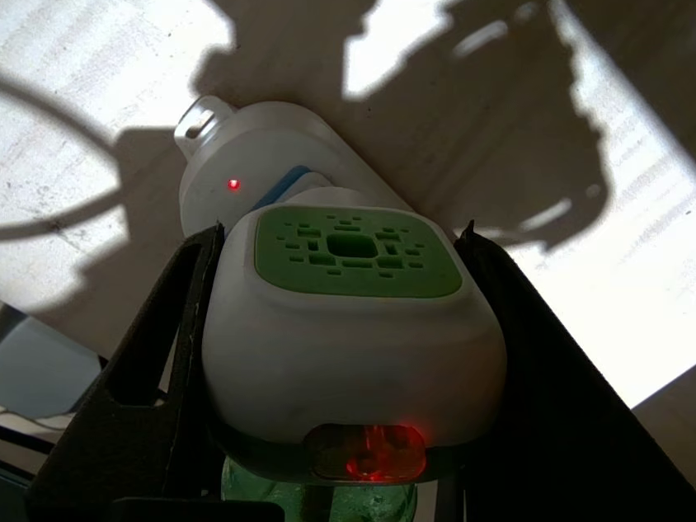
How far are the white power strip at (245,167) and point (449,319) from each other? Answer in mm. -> 81
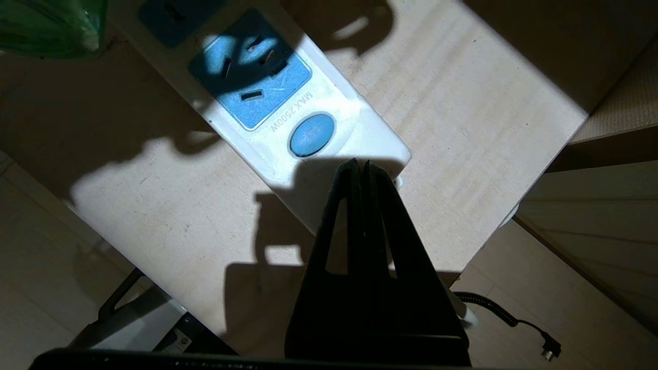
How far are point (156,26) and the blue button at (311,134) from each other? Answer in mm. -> 83
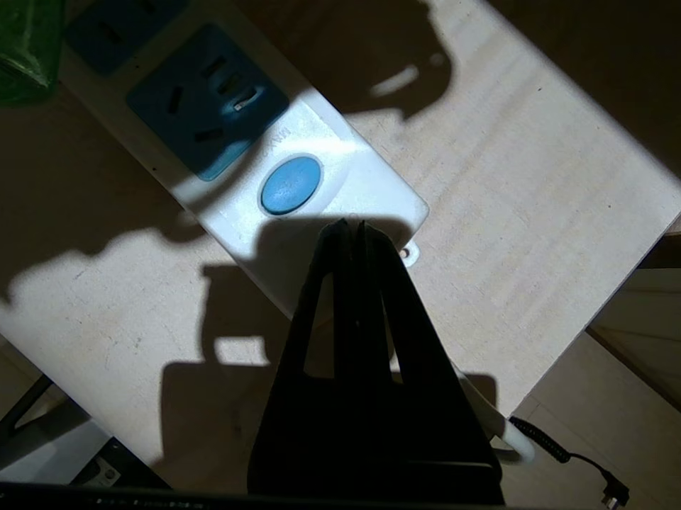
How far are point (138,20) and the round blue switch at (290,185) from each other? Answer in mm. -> 71
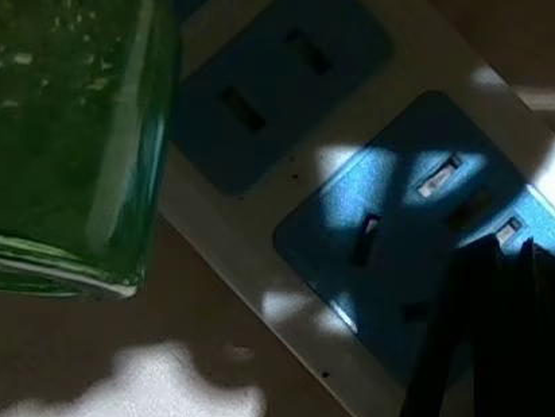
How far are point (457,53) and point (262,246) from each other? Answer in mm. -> 43
